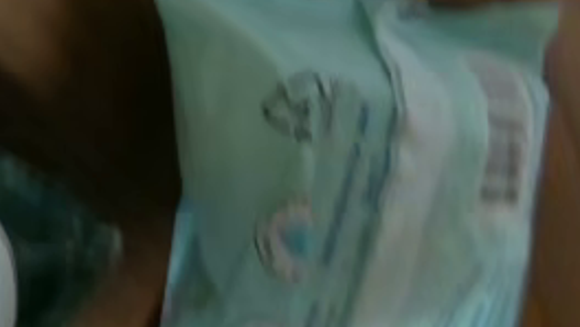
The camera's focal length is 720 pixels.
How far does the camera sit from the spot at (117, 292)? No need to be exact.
0.12 m

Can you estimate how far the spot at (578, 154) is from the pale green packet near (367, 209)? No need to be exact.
0.11 m

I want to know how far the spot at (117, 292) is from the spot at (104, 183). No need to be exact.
0.02 m

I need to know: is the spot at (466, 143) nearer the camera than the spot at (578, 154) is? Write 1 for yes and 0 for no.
1

